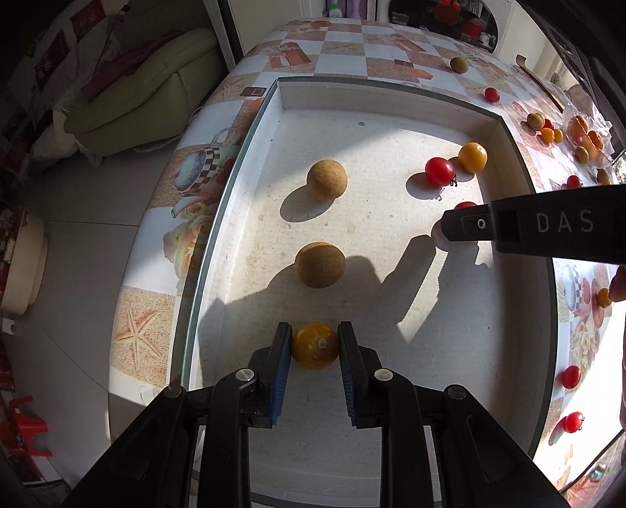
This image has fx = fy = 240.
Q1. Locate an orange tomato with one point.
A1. (315, 346)

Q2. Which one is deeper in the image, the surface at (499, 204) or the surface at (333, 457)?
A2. the surface at (333, 457)

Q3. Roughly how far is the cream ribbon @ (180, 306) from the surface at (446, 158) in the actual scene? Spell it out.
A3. can't see any cream ribbon

